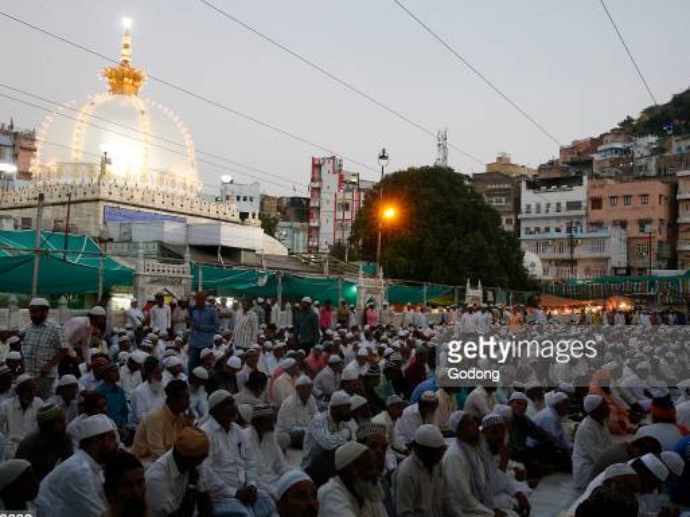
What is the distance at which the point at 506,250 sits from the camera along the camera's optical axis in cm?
3434

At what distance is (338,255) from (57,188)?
2140cm

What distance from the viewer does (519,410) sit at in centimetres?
701

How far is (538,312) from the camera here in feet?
79.5

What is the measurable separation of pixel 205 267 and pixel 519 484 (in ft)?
44.3

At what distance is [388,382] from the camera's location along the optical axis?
9.03 m

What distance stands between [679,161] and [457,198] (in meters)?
34.3

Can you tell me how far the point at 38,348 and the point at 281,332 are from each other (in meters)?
7.94

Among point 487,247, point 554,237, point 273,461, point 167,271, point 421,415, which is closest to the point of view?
point 273,461

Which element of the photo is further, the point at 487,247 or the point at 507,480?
the point at 487,247

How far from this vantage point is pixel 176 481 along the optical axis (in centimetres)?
414

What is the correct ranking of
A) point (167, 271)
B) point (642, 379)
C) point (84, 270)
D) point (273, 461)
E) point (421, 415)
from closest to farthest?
point (273, 461)
point (421, 415)
point (642, 379)
point (84, 270)
point (167, 271)

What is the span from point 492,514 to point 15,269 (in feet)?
35.6

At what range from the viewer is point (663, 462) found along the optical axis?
4731mm

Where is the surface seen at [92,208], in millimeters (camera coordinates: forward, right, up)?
(30282, -10762, 2117)

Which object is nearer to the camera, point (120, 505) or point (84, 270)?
point (120, 505)

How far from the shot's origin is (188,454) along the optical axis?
405 centimetres

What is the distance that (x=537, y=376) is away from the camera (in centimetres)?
980

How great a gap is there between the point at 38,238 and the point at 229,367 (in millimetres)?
5370

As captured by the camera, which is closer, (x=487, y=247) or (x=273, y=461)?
(x=273, y=461)

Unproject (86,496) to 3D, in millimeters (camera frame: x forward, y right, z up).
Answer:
(3859, -1405, -1296)

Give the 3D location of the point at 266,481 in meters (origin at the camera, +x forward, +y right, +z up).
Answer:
(5.40, -0.60, -1.71)

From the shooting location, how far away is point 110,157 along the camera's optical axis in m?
33.0
